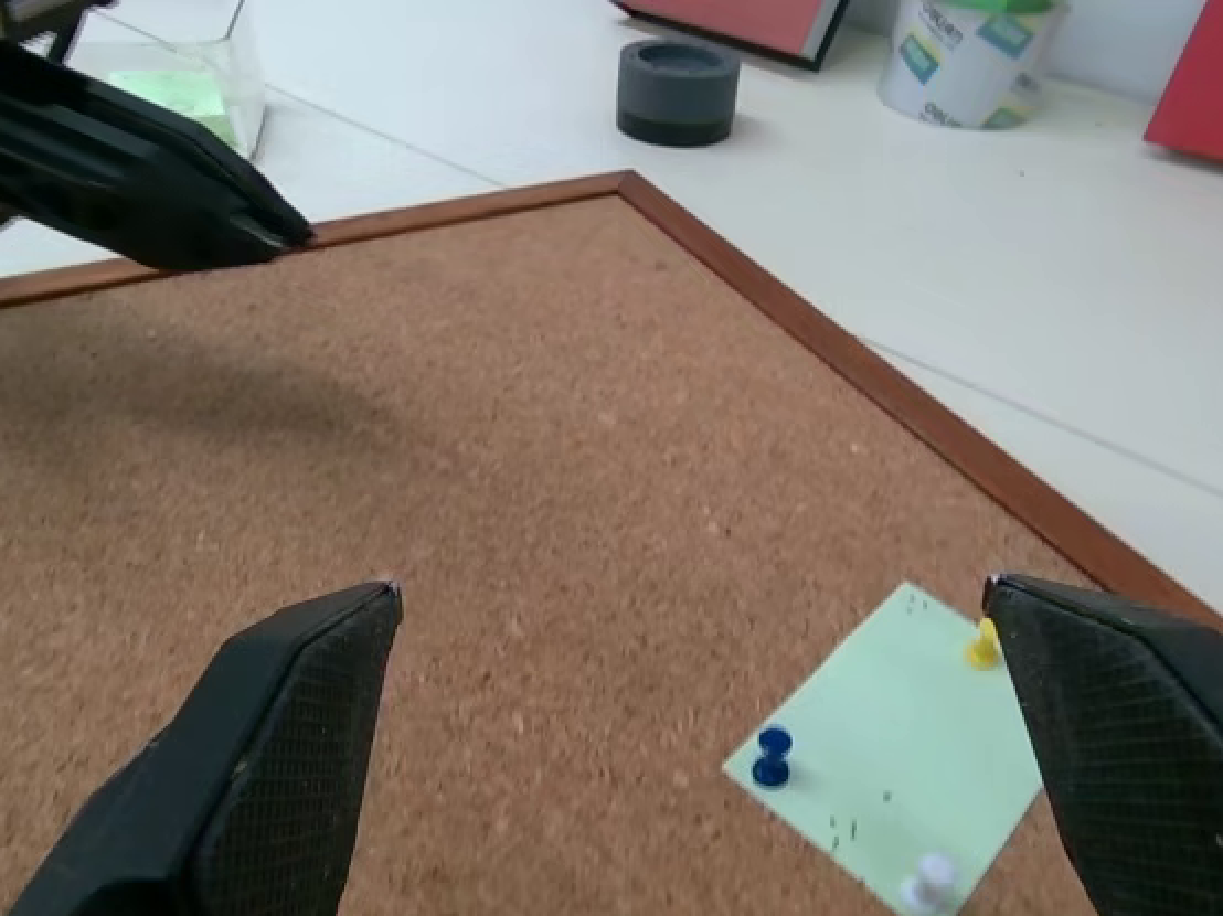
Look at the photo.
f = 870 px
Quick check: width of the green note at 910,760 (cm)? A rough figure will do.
5 cm
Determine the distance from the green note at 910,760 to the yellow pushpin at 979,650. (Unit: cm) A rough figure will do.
4 cm
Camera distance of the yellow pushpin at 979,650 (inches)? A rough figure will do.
8 in
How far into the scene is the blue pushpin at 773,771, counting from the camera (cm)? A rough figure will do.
18 cm
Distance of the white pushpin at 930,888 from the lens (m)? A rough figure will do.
0.16 m
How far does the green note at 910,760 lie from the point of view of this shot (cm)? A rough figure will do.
18 cm
